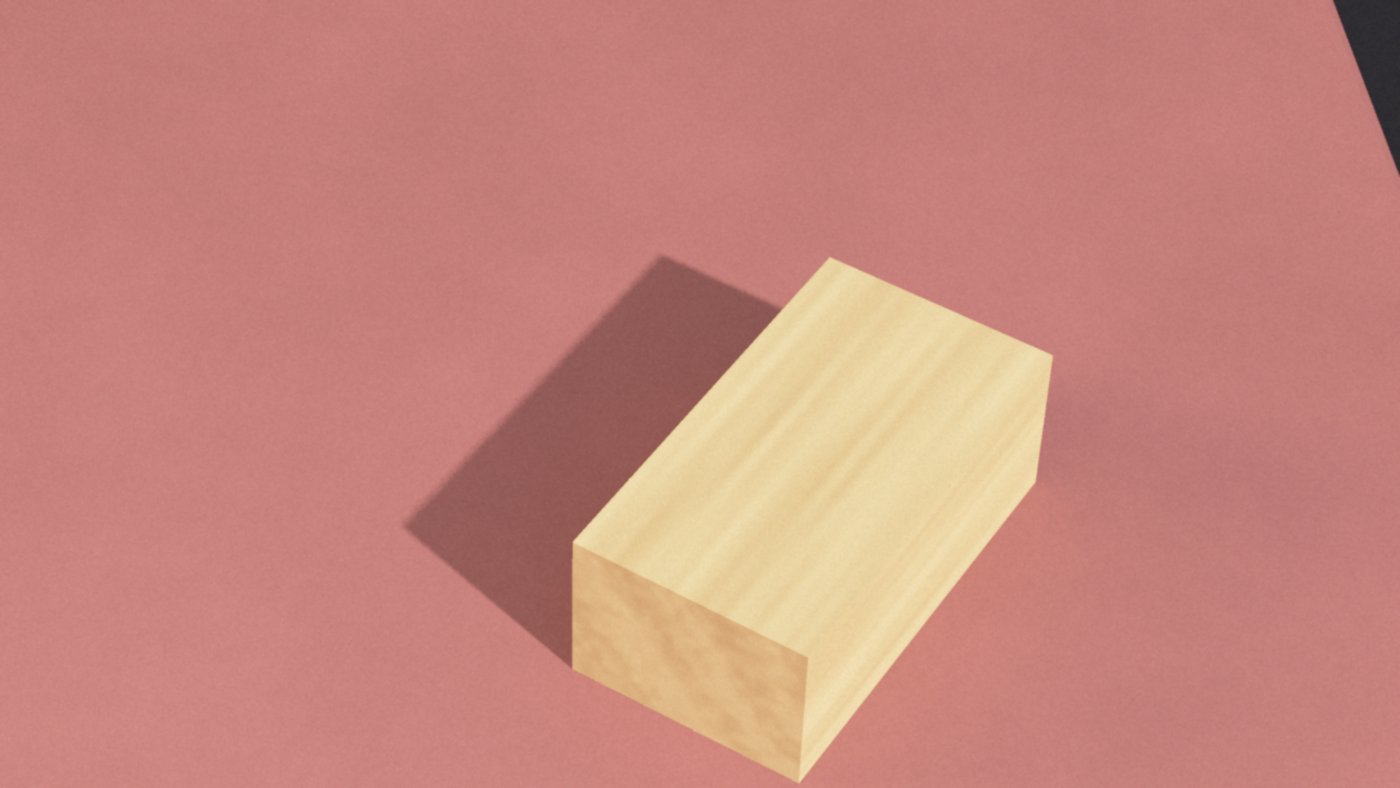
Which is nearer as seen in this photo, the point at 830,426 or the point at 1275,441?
the point at 830,426

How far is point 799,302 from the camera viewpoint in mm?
487

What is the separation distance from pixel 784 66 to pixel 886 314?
3.47 inches

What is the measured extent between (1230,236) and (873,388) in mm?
87

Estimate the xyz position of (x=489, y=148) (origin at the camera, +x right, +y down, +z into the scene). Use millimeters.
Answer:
(-33, -38, 546)

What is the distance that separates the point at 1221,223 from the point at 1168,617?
82 mm

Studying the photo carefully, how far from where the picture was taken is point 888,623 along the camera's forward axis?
465 millimetres

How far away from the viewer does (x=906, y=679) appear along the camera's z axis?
472 mm

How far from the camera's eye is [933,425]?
1.543ft

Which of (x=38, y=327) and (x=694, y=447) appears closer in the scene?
(x=694, y=447)

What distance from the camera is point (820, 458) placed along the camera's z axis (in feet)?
1.527

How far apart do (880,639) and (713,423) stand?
36mm

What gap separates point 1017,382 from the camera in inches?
18.77

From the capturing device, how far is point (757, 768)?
0.460 meters

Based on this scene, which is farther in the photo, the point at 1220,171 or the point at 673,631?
the point at 1220,171

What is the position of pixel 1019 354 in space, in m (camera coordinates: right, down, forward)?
(0.044, -0.005, 0.481)

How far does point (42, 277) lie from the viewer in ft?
1.715

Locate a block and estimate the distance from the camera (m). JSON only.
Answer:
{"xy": [808, 516], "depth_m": 0.458}
